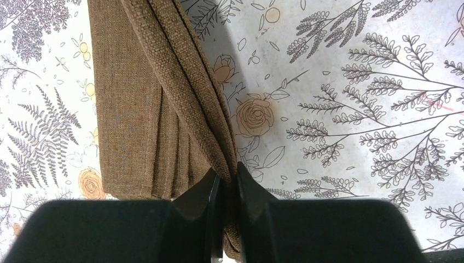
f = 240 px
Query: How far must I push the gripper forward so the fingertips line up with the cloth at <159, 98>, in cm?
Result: 4.6 centimetres
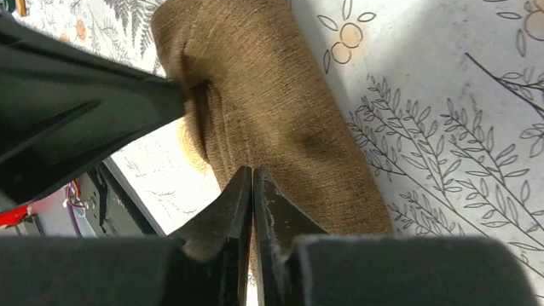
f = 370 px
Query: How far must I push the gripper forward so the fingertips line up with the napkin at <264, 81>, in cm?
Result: 2.5 centimetres
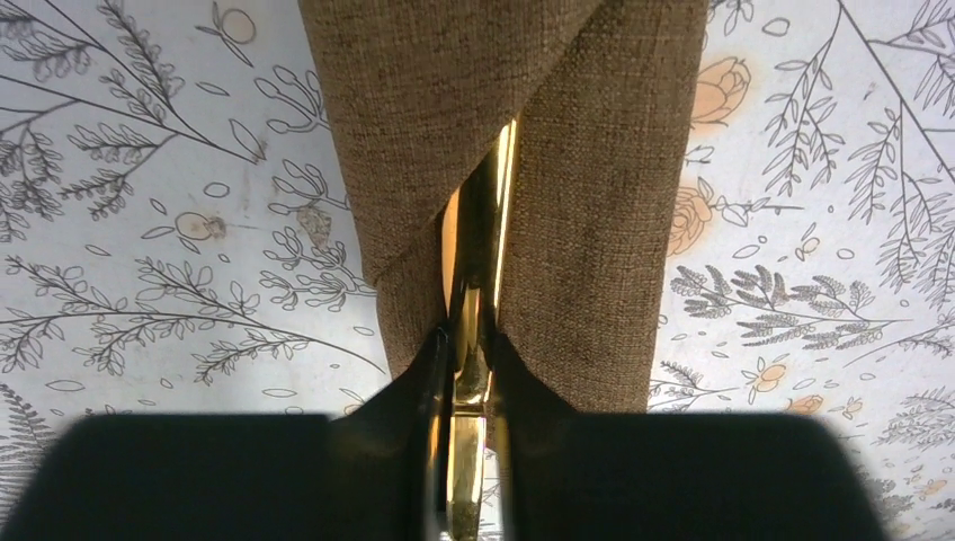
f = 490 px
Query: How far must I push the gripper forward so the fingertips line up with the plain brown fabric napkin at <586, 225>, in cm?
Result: 0.6 centimetres
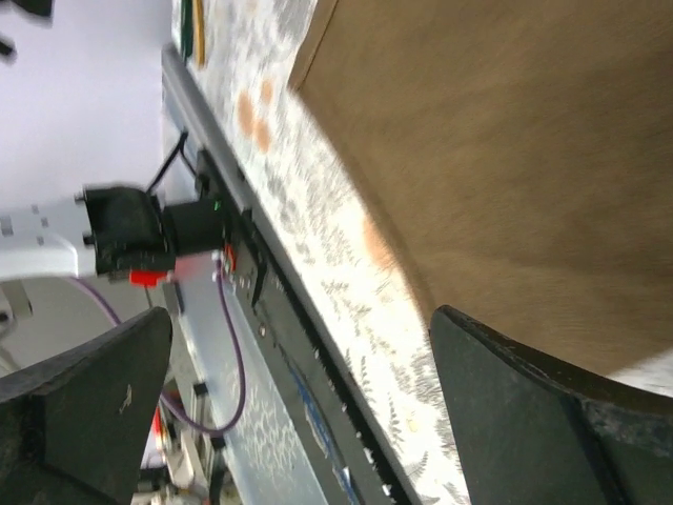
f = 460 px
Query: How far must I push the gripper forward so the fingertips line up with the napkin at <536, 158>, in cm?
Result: 5.4 centimetres
